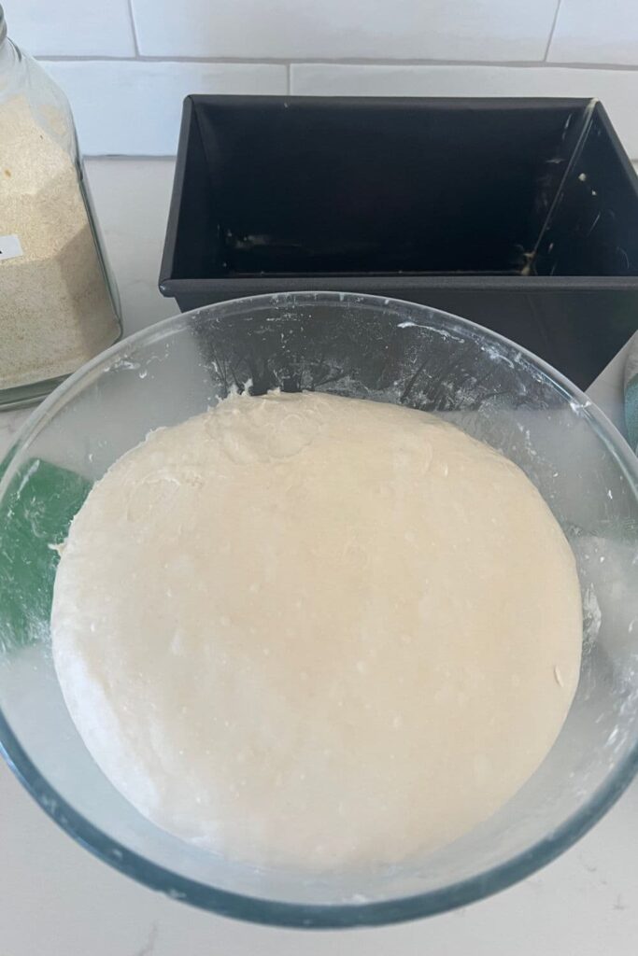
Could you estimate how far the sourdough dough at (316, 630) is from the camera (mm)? about 402 millimeters
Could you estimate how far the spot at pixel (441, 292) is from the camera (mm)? about 464 millimeters
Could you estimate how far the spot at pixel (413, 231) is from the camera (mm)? about 584 millimeters
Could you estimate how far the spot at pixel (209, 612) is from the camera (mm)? about 407 millimeters
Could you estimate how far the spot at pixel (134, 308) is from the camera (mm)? about 575 millimeters
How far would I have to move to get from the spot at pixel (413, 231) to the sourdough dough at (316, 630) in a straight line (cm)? about 26.8 centimeters
